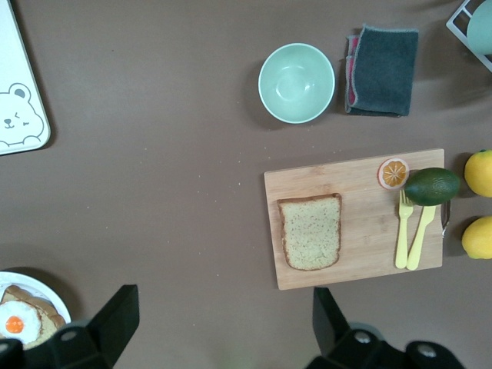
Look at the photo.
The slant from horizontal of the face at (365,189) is 1°.
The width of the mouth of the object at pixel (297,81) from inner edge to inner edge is 10.6 centimetres.
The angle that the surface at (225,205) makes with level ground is 0°.
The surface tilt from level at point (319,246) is 8°.
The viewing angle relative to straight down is 13°.
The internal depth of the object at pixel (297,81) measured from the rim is 4.0 centimetres.
